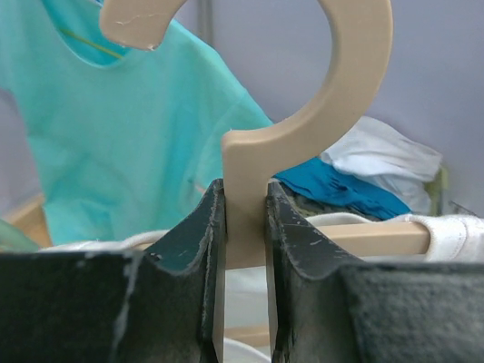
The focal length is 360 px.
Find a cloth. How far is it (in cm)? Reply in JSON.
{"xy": [373, 152], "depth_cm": 72.5}
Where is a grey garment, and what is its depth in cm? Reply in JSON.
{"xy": [309, 208], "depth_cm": 65.5}
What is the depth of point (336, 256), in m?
0.077
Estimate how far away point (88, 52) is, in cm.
48.6
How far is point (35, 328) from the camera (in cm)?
3.0
